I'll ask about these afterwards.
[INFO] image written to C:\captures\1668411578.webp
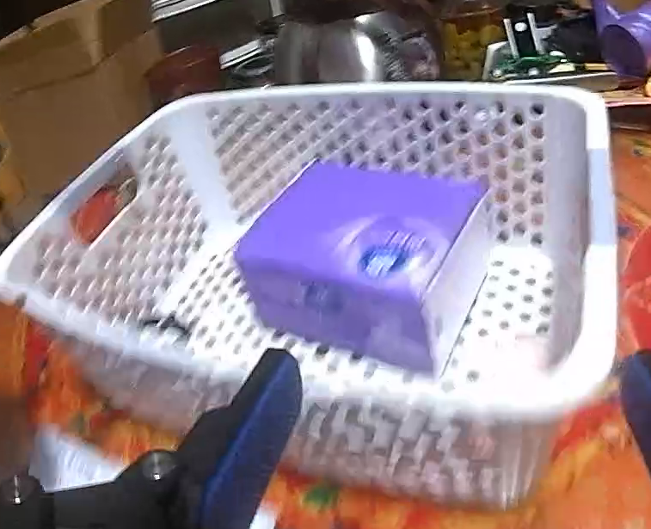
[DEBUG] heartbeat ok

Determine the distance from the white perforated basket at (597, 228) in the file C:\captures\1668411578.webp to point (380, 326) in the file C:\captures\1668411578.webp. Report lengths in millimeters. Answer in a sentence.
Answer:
distance from the white perforated basket at (597, 228) in the file C:\captures\1668411578.webp to point (380, 326) in the file C:\captures\1668411578.webp is roughly 125 millimetres
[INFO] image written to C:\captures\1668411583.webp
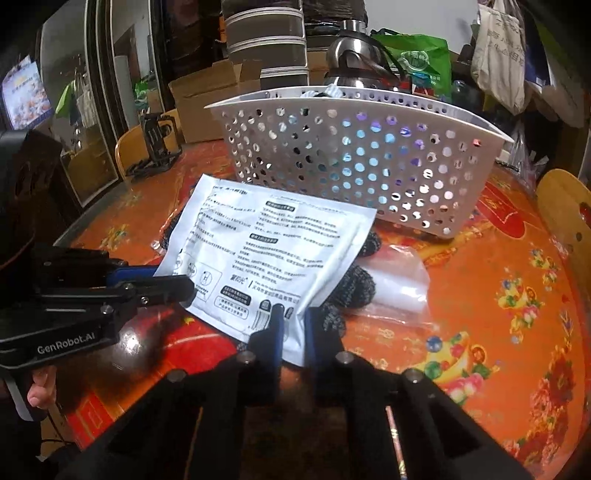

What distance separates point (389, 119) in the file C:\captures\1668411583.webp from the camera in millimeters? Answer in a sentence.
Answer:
The depth of point (389, 119) in the file C:\captures\1668411583.webp is 129 millimetres.
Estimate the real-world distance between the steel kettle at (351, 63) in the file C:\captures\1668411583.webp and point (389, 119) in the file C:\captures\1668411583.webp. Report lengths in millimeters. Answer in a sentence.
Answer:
The actual distance between the steel kettle at (351, 63) in the file C:\captures\1668411583.webp and point (389, 119) in the file C:\captures\1668411583.webp is close to 319 millimetres.
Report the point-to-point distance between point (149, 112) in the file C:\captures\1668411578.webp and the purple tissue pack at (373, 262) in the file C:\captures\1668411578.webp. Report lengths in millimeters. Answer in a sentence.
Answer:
The segment joining point (149, 112) in the file C:\captures\1668411578.webp and the purple tissue pack at (373, 262) in the file C:\captures\1668411578.webp has a length of 388 millimetres.
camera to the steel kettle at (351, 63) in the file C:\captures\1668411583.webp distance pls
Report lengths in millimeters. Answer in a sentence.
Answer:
Relative to the camera, the steel kettle at (351, 63) in the file C:\captures\1668411583.webp sits at a depth of 305 millimetres.
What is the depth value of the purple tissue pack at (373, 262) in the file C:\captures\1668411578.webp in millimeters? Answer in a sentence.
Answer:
Measured from the camera, the purple tissue pack at (373, 262) in the file C:\captures\1668411578.webp is 252 millimetres away.
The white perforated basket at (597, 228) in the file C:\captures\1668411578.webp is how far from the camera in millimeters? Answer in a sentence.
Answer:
The image puts the white perforated basket at (597, 228) in the file C:\captures\1668411578.webp at a depth of 166 millimetres.
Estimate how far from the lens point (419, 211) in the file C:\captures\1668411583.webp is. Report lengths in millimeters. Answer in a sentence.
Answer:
From the lens, point (419, 211) in the file C:\captures\1668411583.webp is about 175 millimetres away.
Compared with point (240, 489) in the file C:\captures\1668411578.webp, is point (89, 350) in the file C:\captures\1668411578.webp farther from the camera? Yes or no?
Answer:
yes
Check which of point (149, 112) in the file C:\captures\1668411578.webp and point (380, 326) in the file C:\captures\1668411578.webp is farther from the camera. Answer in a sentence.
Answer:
From the camera's viewpoint, the farther of point (149, 112) in the file C:\captures\1668411578.webp and point (380, 326) in the file C:\captures\1668411578.webp is point (149, 112) in the file C:\captures\1668411578.webp.
